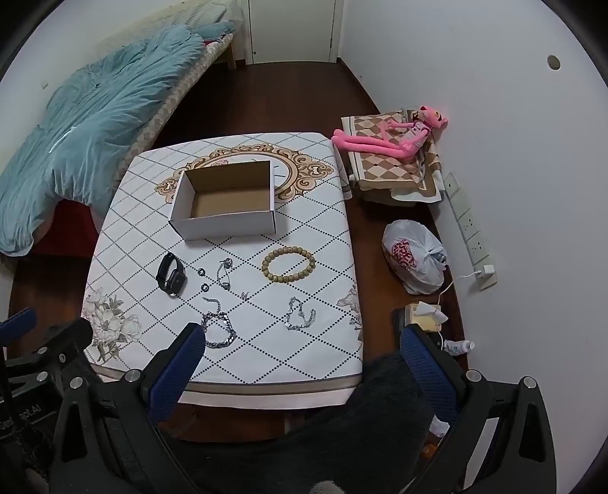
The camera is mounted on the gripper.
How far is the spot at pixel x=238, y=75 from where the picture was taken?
approx. 1626 millimeters
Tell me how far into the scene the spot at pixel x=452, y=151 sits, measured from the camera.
approx. 672 millimeters
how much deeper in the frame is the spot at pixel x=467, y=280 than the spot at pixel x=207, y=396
approx. 381 millimeters
